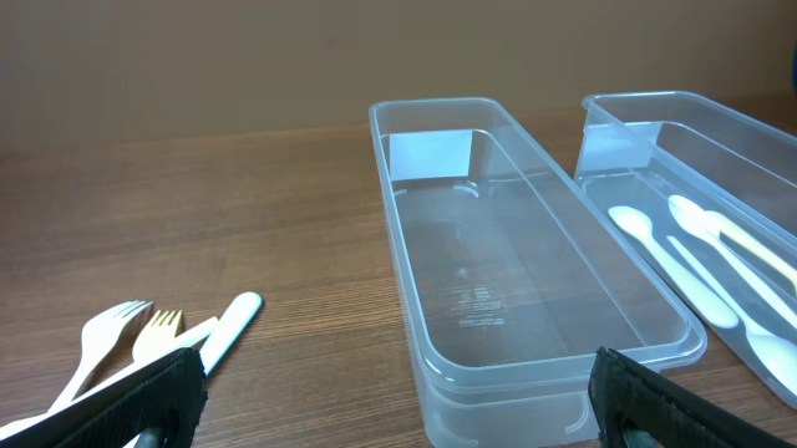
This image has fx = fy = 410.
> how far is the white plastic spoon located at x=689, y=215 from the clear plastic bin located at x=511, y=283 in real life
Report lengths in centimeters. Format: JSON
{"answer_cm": 14.4}
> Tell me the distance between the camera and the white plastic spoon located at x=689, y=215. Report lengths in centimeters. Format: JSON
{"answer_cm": 30.8}
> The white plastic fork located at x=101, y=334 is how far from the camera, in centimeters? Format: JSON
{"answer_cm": 28.3}
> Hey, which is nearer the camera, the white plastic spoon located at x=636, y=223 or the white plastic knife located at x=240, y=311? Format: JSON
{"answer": "white plastic knife"}
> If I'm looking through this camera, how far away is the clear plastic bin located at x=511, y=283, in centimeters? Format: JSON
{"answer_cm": 34.0}
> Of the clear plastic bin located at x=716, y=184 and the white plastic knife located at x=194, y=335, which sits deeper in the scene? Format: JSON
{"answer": "clear plastic bin"}
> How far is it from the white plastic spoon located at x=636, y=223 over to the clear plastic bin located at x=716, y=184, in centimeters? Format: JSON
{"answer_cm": 12.1}
